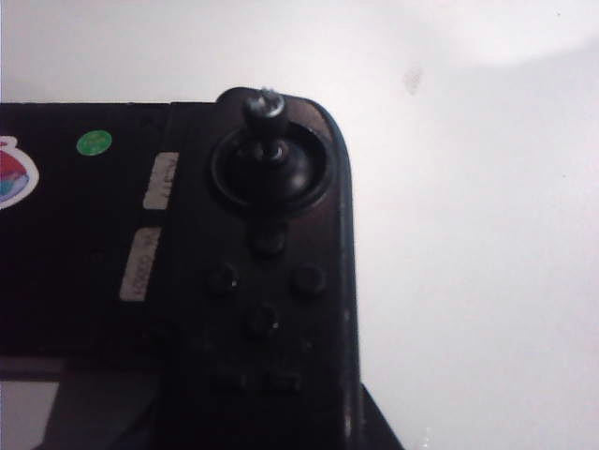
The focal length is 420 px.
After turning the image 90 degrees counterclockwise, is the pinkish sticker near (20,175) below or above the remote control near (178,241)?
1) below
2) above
1)
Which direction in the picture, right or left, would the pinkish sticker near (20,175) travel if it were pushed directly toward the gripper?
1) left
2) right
2)
